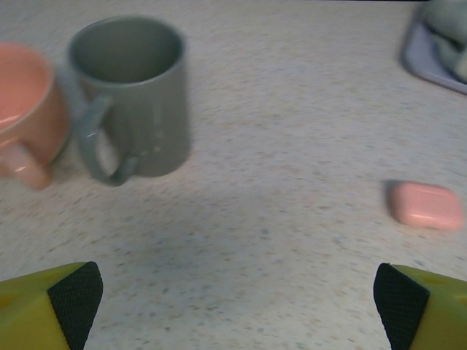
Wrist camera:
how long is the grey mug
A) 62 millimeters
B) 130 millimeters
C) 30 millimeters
B
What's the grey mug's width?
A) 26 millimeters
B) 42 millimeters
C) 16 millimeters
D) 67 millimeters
D
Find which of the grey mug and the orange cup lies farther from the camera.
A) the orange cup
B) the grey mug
A
